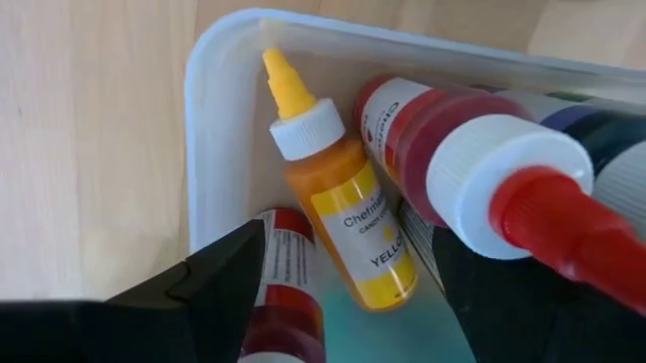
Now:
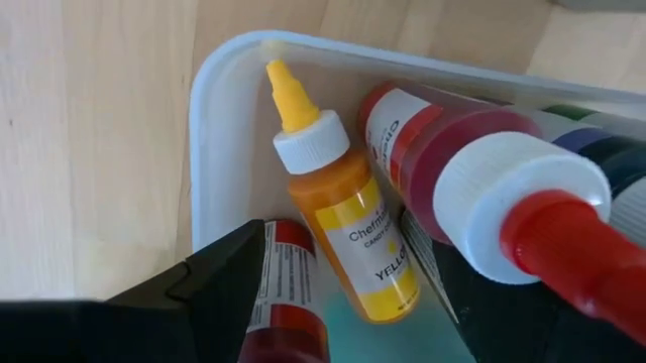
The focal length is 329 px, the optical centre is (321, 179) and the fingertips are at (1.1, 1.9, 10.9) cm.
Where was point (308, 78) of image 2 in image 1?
[304, 68]
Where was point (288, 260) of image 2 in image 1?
[285, 245]
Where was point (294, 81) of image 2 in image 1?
[290, 69]
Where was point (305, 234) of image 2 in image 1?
[304, 222]
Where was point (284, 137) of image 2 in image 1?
[280, 124]
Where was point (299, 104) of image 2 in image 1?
[295, 92]
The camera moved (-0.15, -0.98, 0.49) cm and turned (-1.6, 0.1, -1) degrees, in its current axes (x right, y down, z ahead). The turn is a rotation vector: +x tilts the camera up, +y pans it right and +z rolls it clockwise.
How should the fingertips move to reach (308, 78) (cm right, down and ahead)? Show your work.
In image 1: (304, 68)
Lens distortion: small
Corrected for the turn = (304, 68) rotated by (1.6, -0.1, 1) degrees = (305, 57)
Parallax in y = 57 − 78 = -21 px
Pixels from centre = 57 − 179 = -122 px
Depth = (focal length × move down − pixels from centre × move ahead) / parallax = (329 × (-0.98) − (-122) × 0.49) / (-21) = (-322.42 − (-59.78)) / (-21) = -262.64 / (-21) = 12.5 cm
Right of the camera = (x − centre x) × depth / focal length = (308 − 321) × 12.5 / 329 = -0.5 cm
Down from the camera = (y − centre y) × depth / focal length = (78 − 179) × 12.5 / 329 = -3.8 cm
From the fingertips = (right, down, depth) − fingertips = (-0.5, -3.8, 12.5) − (1.1, 1.9, 10.9) = (-1.6, -5.7, 1.6) cm
Between the fingers? no
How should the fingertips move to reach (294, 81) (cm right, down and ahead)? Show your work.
In image 1: (290, 69)
Lens distortion: small
Corrected for the turn = (290, 69) rotated by (1.6, -0.1, 1) degrees = (291, 58)
Parallax in y = 58 − 81 = -23 px
Pixels from centre = 58 − 179 = -121 px
Depth = (focal length × move down − pixels from centre × move ahead) / parallax = (329 × (-0.98) − (-121) × 0.49) / (-23) = (-322.42 − (-59.29)) / (-23) = -263.13 / (-23) = 11.4 cm
Right of the camera = (x − centre x) × depth / focal length = (294 − 321) × 11.4 / 329 = -0.9 cm
Down from the camera = (y − centre y) × depth / focal length = (81 − 179) × 11.4 / 329 = -3.4 cm
From the fingertips = (right, down, depth) − fingertips = (-0.9, -3.4, 11.4) − (1.1, 1.9, 10.9) = (-2.0, -5.3, 0.5) cm
Between the fingers? no
